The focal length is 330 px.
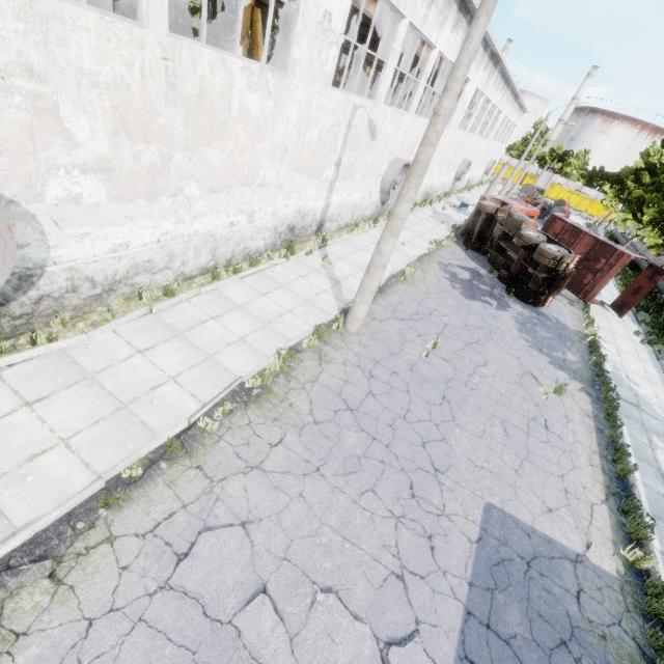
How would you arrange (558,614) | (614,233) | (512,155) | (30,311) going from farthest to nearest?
(512,155), (614,233), (30,311), (558,614)

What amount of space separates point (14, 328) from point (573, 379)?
1584 cm

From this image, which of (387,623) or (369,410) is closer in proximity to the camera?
(387,623)

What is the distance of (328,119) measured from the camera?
1107 cm

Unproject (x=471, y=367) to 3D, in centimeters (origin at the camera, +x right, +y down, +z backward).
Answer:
(441, 113, -1049)

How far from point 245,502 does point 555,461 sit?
7.64 meters

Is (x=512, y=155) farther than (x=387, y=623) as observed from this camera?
Yes

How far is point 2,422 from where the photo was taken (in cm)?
529

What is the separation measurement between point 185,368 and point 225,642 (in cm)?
469

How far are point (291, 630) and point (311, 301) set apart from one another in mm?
8025

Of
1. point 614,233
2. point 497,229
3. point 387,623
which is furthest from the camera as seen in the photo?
point 614,233

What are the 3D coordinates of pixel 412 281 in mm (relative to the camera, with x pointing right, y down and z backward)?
(3461, -2166, -14289)

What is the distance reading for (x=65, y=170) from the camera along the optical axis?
5.76m

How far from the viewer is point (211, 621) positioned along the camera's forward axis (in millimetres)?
4223

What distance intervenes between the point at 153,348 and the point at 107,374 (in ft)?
3.45

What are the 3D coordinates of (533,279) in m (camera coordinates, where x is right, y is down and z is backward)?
(9.74, -2.53, -16.03)

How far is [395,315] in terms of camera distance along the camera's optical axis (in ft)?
38.1

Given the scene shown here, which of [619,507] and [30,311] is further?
[619,507]

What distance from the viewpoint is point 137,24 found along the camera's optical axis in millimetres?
5633

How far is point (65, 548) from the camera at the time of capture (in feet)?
14.3

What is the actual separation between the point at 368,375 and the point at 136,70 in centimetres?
781

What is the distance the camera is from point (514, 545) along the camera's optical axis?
20.6ft

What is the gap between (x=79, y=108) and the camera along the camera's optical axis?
17.9 ft
